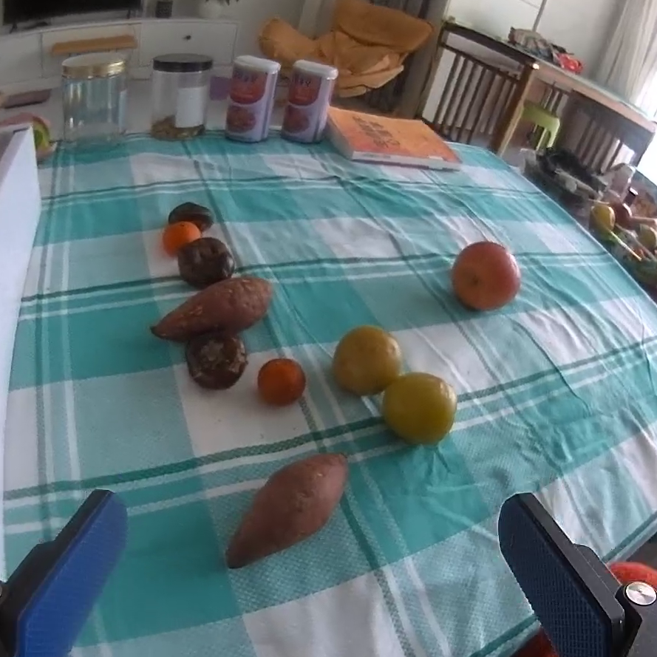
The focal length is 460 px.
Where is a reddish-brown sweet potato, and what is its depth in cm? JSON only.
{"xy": [297, 501], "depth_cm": 23.3}
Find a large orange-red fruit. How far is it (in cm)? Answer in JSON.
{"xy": [485, 274], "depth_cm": 40.0}
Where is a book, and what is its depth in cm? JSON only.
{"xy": [366, 137], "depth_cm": 63.1}
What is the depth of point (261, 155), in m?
0.572
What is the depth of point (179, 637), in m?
0.200
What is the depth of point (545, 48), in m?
1.813
